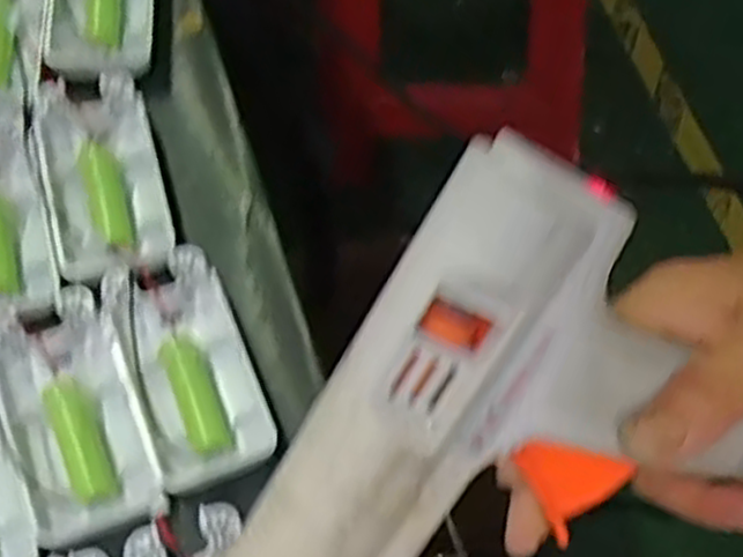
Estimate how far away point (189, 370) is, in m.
0.338
